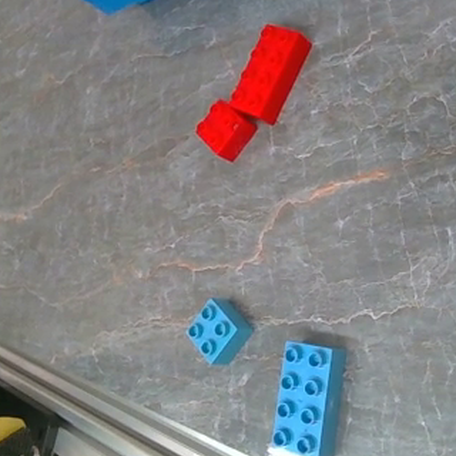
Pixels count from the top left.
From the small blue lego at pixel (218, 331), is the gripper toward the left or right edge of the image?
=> right
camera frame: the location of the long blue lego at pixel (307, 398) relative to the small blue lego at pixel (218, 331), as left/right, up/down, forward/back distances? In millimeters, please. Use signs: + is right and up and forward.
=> 53, -30, -47
